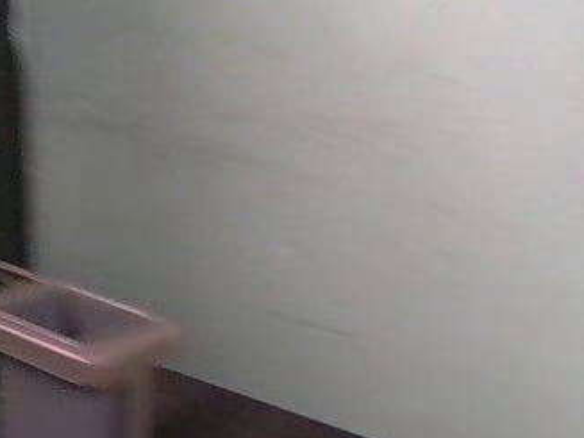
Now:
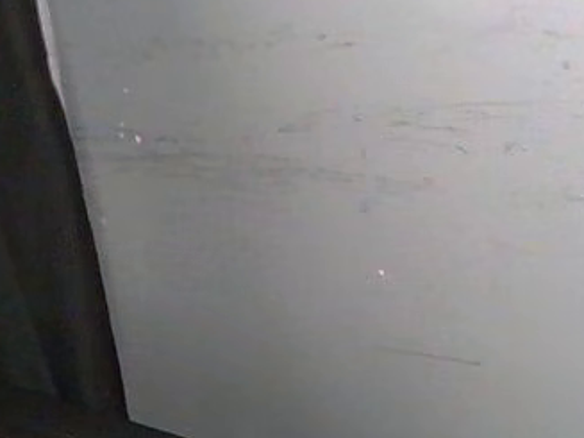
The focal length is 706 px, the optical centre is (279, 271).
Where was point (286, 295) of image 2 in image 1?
[198, 260]
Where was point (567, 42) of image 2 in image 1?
[450, 86]
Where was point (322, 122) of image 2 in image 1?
[252, 117]
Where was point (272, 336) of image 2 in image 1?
[179, 295]
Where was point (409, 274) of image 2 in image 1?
[304, 254]
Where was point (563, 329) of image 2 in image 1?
[418, 313]
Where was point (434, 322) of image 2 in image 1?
[319, 297]
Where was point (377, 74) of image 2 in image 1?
[303, 85]
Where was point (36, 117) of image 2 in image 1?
out of view
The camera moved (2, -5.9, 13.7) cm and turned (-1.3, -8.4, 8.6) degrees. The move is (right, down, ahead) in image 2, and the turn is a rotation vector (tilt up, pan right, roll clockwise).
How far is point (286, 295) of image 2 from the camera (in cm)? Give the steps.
Match in image 1: (198, 260)
Lens distortion: small
Corrected for the turn = (198, 260) rotated by (1.3, 8.4, -8.6) degrees = (300, 249)
Disparity in y = 249 - 295 = -46 px
Pixels from centre = 249 - 271 = -22 px
Depth = (focal length * move down - pixels from centre * move ahead) / disparity = (706 * (-5.9) - (-22) * 13.7) / (-46) = (-4165.4 - (-301.4)) / (-46) = -3864 / (-46) = 84.0 cm
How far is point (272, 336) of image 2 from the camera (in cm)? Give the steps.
Match in image 1: (179, 295)
Lens distortion: small
Corrected for the turn = (179, 295) rotated by (1.3, 8.4, -8.6) degrees = (286, 286)
Disparity in y = 286 - 336 = -50 px
Pixels from centre = 286 - 271 = 15 px
Depth = (focal length * move down - pixels from centre * move ahead) / disparity = (706 * (-5.9) - 15 * 13.7) / (-50) = (-4165.4 - 205.5) / (-50) = -4370.9 / (-50) = 87.4 cm
